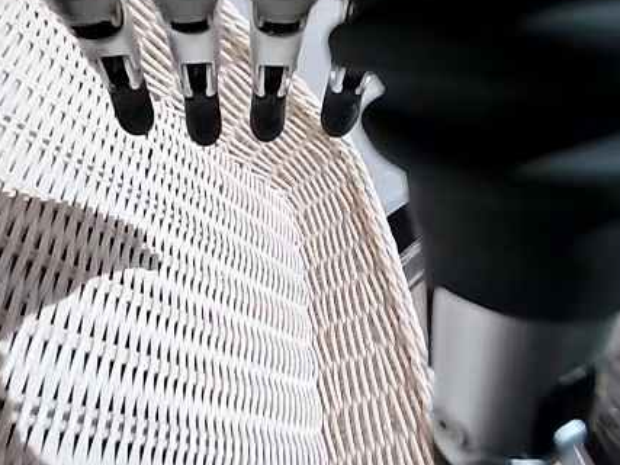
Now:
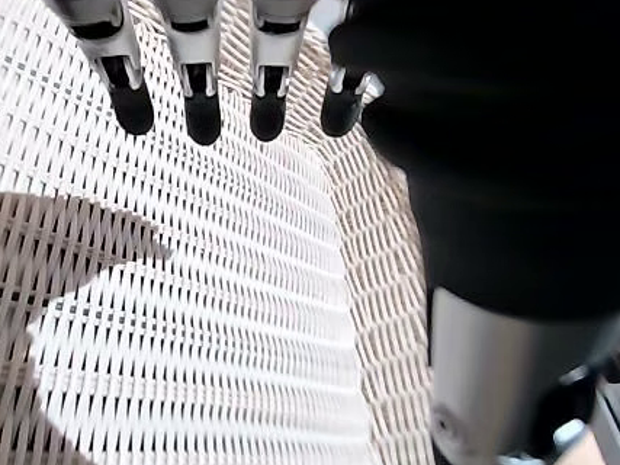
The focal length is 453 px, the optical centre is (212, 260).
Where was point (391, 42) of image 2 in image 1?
on the gripper
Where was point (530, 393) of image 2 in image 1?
on the gripper
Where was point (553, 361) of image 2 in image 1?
on the gripper
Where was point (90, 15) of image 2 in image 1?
on the gripper
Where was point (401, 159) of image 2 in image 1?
on the gripper
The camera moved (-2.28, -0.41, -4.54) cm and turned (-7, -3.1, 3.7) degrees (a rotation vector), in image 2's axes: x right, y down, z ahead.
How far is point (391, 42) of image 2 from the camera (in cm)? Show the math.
Same point in image 1: it moves with the camera, so can't triangulate
Depth: about 5.3 cm
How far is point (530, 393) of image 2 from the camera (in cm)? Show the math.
Same point in image 1: it moves with the camera, so can't triangulate
Depth: about 6.8 cm
